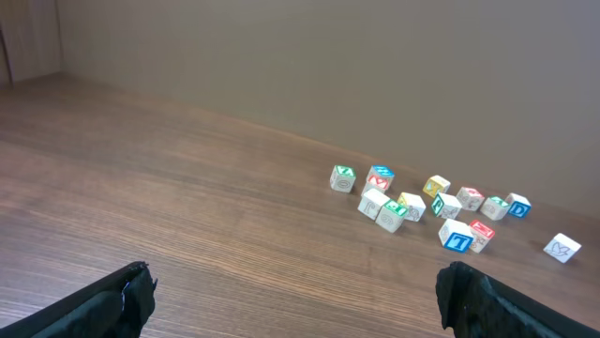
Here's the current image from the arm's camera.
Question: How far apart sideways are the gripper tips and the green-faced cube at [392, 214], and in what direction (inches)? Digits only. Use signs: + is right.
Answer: 4.9

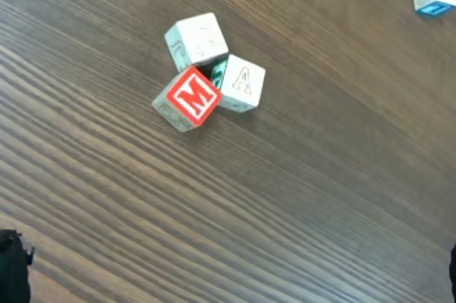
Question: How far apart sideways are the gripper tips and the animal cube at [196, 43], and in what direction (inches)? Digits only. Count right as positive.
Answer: -1.3

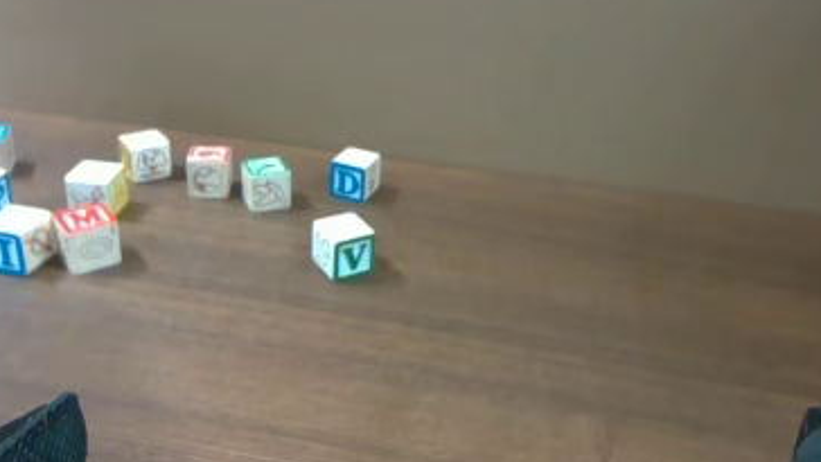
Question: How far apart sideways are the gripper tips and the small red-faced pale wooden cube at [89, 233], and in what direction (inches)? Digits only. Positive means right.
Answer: -8.2

